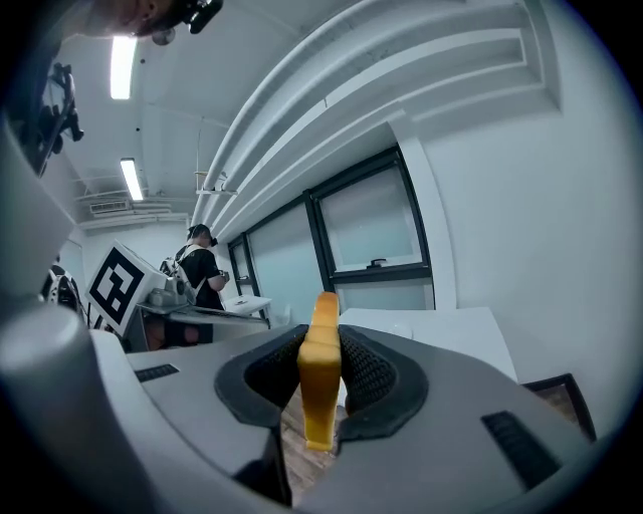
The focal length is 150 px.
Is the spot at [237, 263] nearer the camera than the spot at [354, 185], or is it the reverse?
Closer: the spot at [354, 185]
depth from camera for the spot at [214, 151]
I'd say 1.87 meters.
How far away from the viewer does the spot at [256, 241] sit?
Maybe 2.32 meters.
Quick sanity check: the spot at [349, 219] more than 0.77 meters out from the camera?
Yes
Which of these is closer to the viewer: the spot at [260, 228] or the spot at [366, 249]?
That's the spot at [366, 249].
